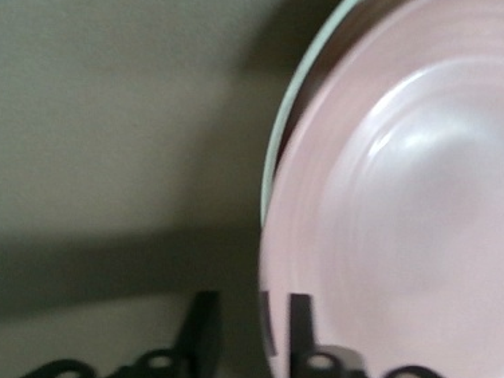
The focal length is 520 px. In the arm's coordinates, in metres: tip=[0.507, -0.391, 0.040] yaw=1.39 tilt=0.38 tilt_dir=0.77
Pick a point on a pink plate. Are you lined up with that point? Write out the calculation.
Pink plate: at (479, 204)
Spot straight below the gripper: (226, 279)
Error right in the image: about 0.096 m
Error up in the image: about 0.026 m
Image right, in the arm's axes = (cos(yaw), sin(yaw)) = (cos(1.39), sin(1.39)) = (0.180, 0.984)
Image up, in the arm's axes = (-sin(yaw), cos(yaw)) = (-0.984, 0.180)
Move = error right * image right + error up * image up = 0.096 * (0.180, 0.984) + 0.026 * (-0.984, 0.180) = (-0.008, 0.099) m
New position = tip + move = (0.507, -0.391) + (-0.008, 0.099) = (0.499, -0.292) m
Length of the move = sqrt((-0.008)^2 + 0.099^2) = 0.099 m
Lined up (within 0.02 m)? 0.099 >= 0.02, so no
